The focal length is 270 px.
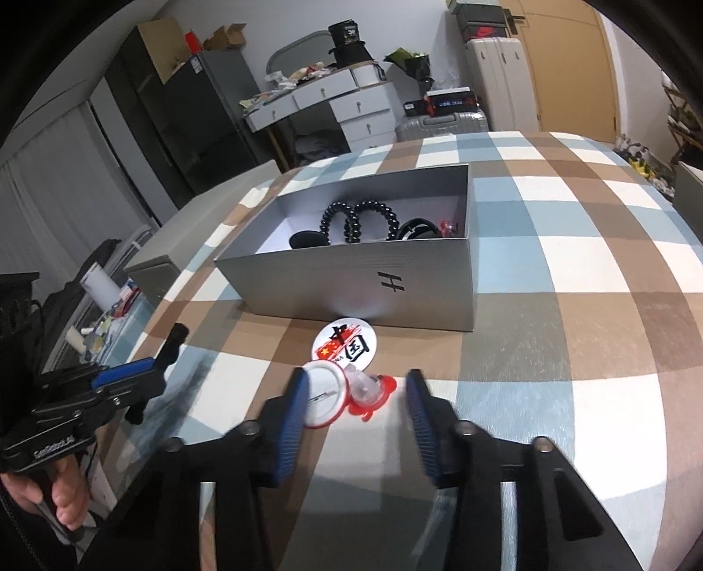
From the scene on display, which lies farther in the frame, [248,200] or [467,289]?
[248,200]

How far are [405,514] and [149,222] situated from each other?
3.515 m

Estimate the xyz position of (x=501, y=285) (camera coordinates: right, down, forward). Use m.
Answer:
(0.094, -0.013, 0.161)

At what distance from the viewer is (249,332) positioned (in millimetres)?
215

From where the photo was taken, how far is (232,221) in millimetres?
457

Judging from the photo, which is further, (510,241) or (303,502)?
(510,241)

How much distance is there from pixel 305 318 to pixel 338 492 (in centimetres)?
12.7

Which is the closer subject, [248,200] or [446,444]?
[446,444]

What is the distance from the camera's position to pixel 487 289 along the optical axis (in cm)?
16.3

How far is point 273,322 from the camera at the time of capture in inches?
8.43

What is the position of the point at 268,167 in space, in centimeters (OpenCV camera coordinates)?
(-21.2, -32.4, 55.3)

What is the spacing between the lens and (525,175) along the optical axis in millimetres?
247

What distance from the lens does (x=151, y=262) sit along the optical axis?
1.379ft

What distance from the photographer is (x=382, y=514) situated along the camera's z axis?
9.6 cm

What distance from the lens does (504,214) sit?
0.688 ft

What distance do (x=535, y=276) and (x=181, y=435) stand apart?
0.288 metres

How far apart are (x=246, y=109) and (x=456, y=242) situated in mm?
2079

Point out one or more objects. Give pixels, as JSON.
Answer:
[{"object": "black beaded bracelet", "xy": [353, 220]}, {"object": "small clear-and-red trinket", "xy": [369, 391]}]
